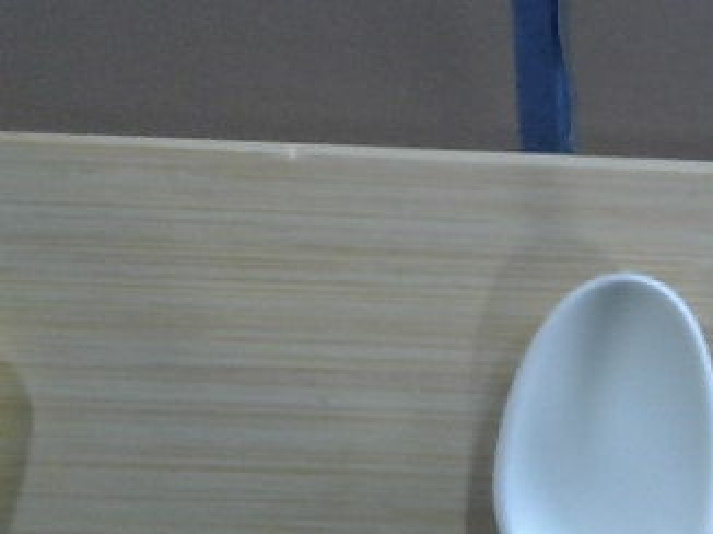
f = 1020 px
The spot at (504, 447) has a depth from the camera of 15 centimetres.
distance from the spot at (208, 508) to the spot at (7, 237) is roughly 5 centimetres
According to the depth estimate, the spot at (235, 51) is 18 centimetres from the camera.
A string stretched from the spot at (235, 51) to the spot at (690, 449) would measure 10 centimetres.
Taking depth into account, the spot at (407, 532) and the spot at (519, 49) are 8 centimetres apart.
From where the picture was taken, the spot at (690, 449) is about 15 centimetres away.
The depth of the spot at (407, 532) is 16 centimetres.
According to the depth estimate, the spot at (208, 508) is 16 centimetres from the camera.
